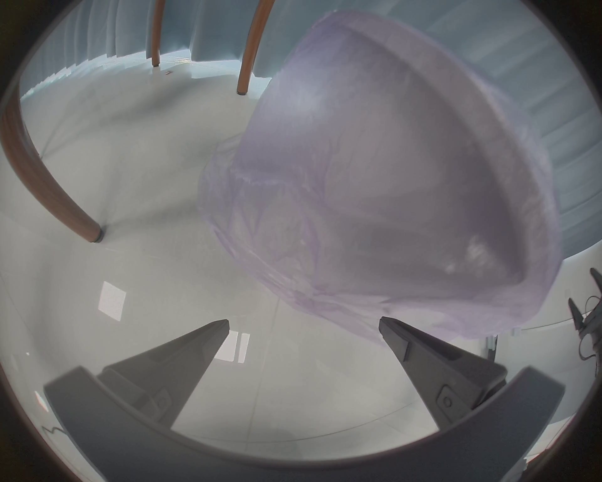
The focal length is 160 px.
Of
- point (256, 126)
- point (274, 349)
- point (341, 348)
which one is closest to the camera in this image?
point (274, 349)

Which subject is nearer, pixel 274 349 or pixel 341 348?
pixel 274 349

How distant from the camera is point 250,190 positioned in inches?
9.28

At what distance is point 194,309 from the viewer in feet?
0.54

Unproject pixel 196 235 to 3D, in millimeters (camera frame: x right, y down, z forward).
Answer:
(-136, -7, 188)

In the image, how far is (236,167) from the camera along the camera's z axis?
24.2 centimetres

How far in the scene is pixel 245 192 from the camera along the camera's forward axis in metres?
0.23

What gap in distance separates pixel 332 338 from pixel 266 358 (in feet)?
0.34

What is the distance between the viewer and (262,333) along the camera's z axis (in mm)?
190

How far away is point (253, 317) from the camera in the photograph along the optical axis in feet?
0.63

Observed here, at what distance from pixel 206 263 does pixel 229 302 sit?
2.21 inches

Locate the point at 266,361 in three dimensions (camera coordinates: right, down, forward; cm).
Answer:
(-4.6, 15.7, 17.9)

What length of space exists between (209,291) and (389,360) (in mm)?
355

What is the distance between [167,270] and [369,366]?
354mm

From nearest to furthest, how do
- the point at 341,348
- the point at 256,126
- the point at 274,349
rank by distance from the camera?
the point at 274,349 → the point at 341,348 → the point at 256,126

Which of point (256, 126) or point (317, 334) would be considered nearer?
point (317, 334)

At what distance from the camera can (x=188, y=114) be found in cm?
22.0

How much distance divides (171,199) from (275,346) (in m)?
0.24

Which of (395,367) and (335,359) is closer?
(335,359)

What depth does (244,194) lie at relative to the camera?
23.2 centimetres

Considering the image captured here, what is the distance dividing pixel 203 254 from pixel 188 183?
10.7cm

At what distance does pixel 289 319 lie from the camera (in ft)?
0.69

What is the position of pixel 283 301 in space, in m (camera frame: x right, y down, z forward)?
(-0.024, 0.083, 0.215)
